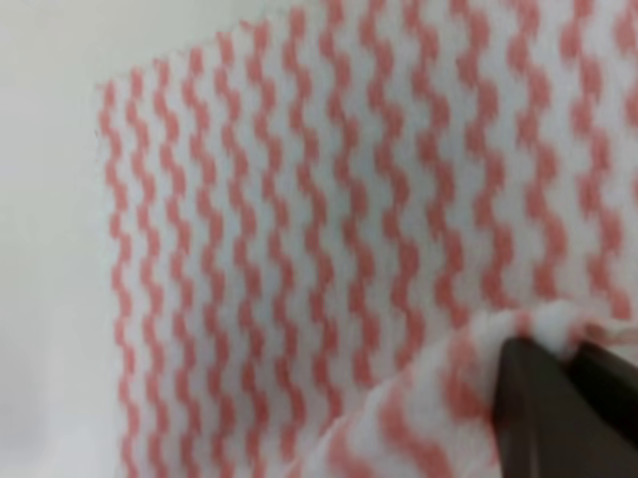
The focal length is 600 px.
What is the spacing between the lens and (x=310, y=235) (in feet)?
0.648

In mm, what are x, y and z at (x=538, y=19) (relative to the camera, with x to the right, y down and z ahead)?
(66, -68, 175)

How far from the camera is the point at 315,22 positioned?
8.11 inches

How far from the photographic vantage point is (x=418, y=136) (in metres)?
0.186

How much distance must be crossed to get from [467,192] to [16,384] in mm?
203

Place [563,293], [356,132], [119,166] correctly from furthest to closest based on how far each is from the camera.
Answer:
1. [119,166]
2. [356,132]
3. [563,293]

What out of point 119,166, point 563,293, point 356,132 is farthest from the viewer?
point 119,166

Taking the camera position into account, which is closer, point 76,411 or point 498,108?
point 498,108

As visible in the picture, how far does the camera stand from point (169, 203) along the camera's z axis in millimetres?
223

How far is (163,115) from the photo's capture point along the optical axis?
0.227m

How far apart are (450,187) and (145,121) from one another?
0.392 feet

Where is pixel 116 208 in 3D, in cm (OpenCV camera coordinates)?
(-7.5, -1.9, 23.8)

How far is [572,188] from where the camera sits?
16.6 centimetres

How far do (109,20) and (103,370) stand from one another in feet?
0.468

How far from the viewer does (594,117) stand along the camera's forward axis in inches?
6.54

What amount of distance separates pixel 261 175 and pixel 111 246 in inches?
2.89

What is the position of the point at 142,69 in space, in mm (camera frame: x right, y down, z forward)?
(-65, -74, 239)

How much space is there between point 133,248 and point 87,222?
30 millimetres

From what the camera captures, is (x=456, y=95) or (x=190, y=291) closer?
(x=456, y=95)

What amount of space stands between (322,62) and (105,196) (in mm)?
103

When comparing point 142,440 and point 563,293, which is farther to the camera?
point 142,440

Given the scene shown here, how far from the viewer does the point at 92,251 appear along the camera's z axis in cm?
24.5

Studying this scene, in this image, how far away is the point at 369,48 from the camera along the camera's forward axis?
0.196 metres
